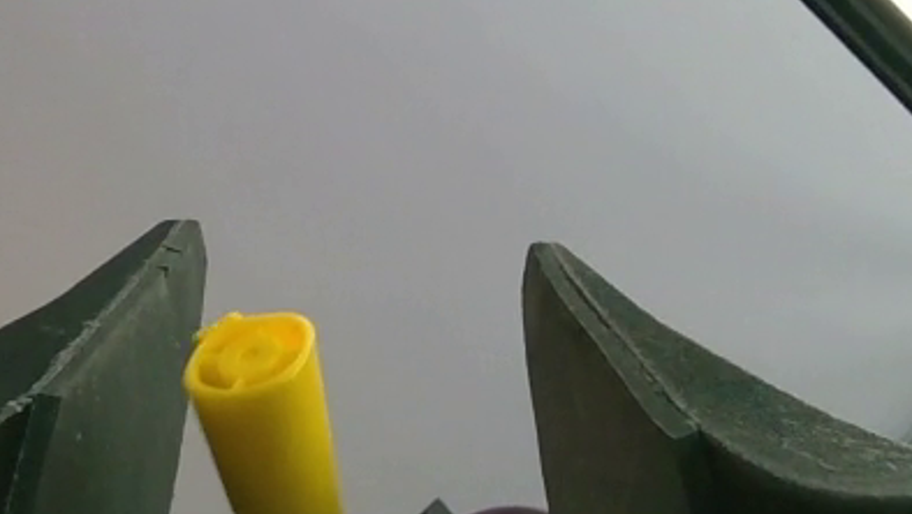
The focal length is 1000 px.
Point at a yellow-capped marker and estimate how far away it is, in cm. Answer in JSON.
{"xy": [255, 387], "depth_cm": 8.7}
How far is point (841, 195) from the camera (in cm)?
82.6
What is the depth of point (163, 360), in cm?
12.1
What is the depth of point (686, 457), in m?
0.07
